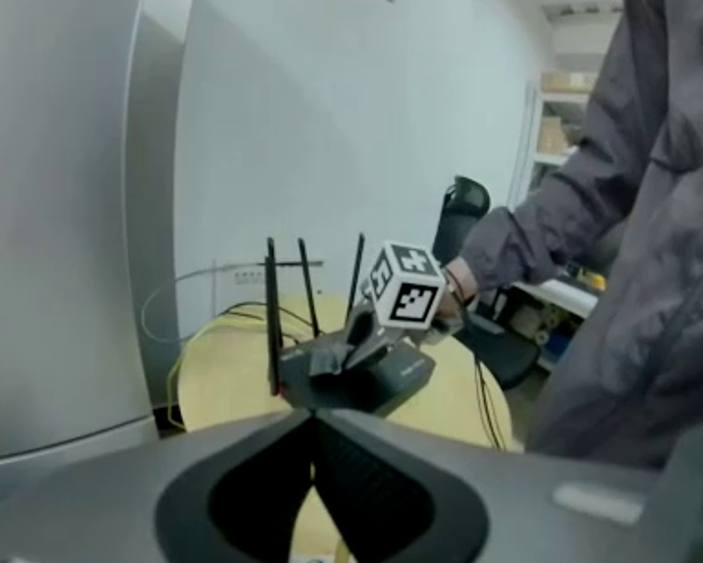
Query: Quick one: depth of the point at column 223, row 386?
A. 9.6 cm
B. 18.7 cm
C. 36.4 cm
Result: C
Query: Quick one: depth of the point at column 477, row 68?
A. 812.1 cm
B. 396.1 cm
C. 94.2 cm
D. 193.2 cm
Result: C
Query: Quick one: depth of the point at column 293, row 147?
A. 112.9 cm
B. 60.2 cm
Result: B
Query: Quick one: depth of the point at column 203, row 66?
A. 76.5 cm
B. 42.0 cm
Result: B
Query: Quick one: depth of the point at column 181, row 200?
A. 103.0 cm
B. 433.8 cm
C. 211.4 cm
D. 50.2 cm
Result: D
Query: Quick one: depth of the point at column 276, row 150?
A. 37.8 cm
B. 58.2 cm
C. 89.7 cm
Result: B
